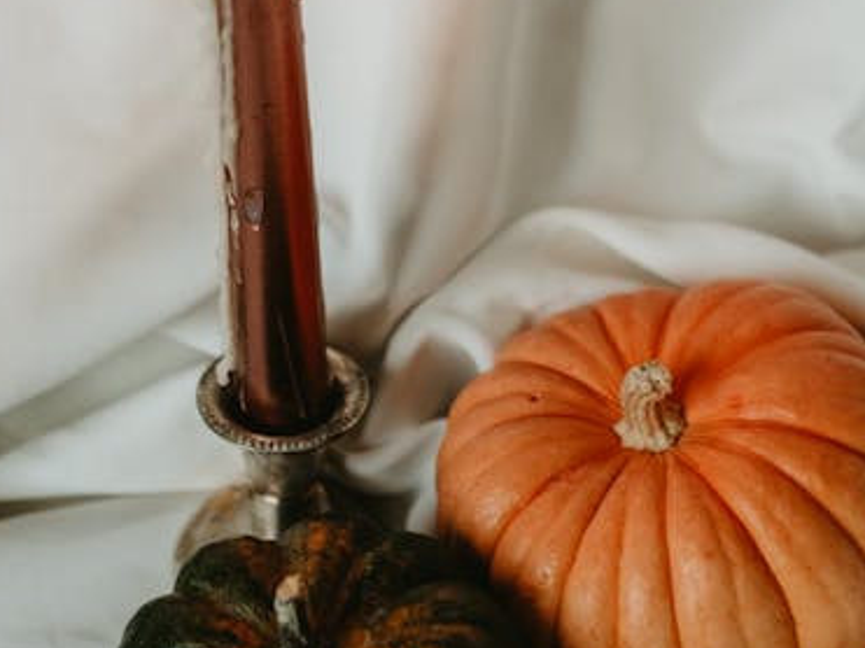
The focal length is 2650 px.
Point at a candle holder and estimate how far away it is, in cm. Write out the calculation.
Location: (276, 462)
Edge pixels: (180, 562), (362, 371)
Span in the image = sqrt((362 - 180)**2 + (562 - 371)**2) = 264 px
True span ~ 6.6 cm
Distance from the camera = focal length * true span / span in the image = 2650 * 6.6 / 264 = 66.2 cm
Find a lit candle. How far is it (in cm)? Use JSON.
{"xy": [266, 152], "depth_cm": 59.7}
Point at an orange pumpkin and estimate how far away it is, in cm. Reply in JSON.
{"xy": [700, 495], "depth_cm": 60.5}
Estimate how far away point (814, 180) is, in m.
0.682
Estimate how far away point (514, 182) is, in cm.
69.6
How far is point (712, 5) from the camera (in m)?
0.671
